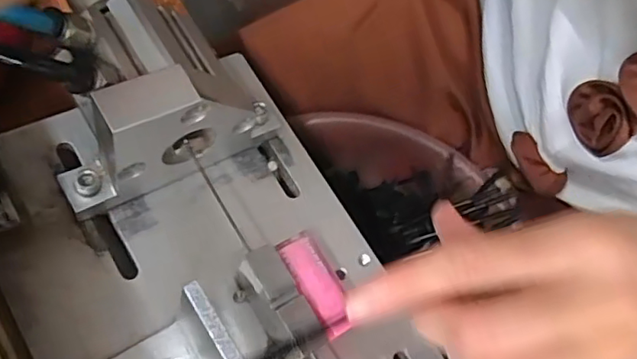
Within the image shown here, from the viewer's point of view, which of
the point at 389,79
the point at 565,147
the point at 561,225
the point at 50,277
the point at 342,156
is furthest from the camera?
the point at 342,156

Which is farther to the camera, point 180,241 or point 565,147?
point 565,147

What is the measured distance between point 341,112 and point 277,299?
0.302 meters

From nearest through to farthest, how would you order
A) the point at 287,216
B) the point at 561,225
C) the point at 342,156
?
the point at 561,225, the point at 287,216, the point at 342,156

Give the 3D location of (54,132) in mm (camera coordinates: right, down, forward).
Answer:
(-128, -23, 279)

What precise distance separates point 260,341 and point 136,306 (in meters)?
0.057

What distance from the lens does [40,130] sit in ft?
0.910

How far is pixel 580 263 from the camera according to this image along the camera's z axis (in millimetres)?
182

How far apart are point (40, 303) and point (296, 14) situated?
35.4 centimetres

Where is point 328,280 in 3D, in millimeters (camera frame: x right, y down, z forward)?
(5, 46, 258)

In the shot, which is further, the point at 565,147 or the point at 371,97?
the point at 371,97

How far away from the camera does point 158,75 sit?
0.227 metres

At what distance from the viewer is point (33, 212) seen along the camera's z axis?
259 millimetres

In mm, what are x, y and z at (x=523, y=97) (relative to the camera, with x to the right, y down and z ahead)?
(149, -60, 415)

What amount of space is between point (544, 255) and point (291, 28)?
37.6cm

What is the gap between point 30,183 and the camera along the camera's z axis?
26.4 cm

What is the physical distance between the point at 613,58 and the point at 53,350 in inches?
13.33

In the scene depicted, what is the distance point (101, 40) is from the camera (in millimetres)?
242

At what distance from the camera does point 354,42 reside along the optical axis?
49.3 centimetres

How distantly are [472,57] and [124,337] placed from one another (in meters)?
0.354

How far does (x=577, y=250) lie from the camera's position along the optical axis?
0.603ft

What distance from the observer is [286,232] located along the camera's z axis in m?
0.286

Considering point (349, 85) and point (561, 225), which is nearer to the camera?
point (561, 225)
